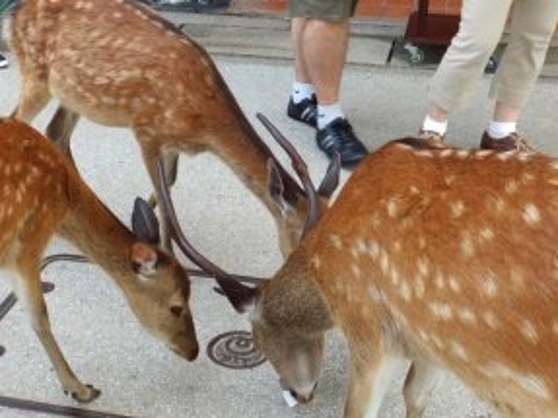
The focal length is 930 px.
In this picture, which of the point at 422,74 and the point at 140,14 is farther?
the point at 422,74

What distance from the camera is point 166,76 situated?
3.34 m

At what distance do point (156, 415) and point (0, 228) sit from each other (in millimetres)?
756

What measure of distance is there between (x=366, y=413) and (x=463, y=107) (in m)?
2.41

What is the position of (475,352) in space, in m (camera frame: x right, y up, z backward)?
(0.39, -0.29, -1.89)

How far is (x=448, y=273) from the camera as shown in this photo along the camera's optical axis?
1.91 m

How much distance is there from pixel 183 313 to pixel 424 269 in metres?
1.08

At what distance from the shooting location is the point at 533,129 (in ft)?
15.1

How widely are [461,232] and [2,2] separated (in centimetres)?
509

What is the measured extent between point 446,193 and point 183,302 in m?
1.07

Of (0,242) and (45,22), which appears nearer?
(0,242)

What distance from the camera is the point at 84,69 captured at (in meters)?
3.47

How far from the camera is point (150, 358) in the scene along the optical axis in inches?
119

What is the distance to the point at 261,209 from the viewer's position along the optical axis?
153 inches

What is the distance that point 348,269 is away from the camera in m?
2.20

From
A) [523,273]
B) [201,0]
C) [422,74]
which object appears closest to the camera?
[523,273]

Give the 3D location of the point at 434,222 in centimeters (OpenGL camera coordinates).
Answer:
(33, -3, -199)

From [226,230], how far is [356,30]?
2.44 m

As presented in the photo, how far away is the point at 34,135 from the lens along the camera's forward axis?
2.68 meters

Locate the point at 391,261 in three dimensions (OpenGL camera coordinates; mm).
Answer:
(246, -115, -2051)

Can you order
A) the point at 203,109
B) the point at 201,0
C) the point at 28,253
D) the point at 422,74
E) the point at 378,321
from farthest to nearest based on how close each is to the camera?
the point at 201,0
the point at 422,74
the point at 203,109
the point at 28,253
the point at 378,321

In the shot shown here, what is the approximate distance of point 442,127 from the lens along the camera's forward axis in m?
4.02

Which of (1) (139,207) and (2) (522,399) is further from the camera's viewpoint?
(1) (139,207)
